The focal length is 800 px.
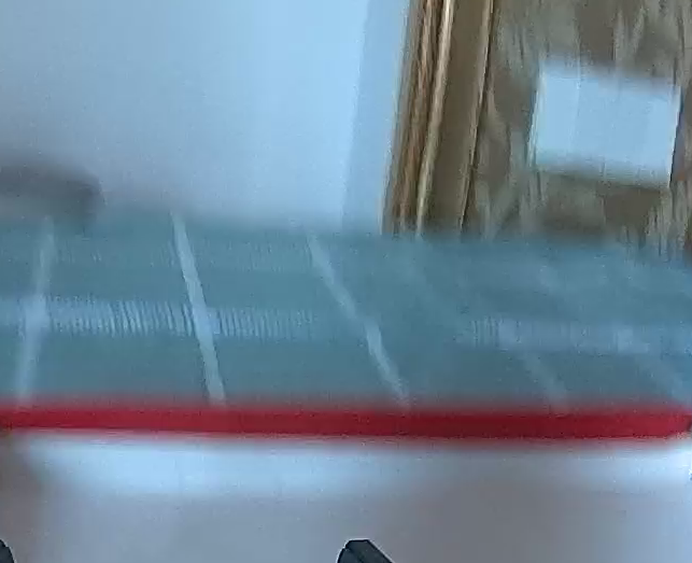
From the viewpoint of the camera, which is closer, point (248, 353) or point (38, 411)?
point (38, 411)

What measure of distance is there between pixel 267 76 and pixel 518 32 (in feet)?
0.754

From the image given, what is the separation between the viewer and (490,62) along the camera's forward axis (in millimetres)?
681

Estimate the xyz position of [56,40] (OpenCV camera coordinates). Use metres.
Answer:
(-0.241, -0.214, 0.645)

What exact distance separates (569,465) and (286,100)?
493mm

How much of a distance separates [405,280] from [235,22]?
310 millimetres

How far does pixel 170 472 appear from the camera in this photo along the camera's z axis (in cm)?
28.1

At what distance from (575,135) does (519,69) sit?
88 mm

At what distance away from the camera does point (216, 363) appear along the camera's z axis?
38.3 cm

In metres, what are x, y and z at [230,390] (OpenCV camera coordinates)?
(-0.052, 0.050, 0.364)

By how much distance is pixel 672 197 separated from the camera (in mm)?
797

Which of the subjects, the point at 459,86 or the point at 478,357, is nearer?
the point at 478,357

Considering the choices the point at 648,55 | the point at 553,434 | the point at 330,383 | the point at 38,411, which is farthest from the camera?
the point at 648,55

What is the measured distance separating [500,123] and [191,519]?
527 millimetres

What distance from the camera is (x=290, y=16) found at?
704mm

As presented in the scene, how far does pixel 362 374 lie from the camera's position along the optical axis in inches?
15.74

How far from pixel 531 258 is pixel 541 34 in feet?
0.703

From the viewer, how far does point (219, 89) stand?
70.9cm

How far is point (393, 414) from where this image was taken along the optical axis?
1.002 ft

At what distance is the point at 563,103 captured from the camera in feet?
2.356

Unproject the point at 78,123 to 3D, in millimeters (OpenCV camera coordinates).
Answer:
(-232, -144, 678)

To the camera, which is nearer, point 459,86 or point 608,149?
point 459,86

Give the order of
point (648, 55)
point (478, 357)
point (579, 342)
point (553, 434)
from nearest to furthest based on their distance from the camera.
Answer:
point (553, 434), point (478, 357), point (579, 342), point (648, 55)
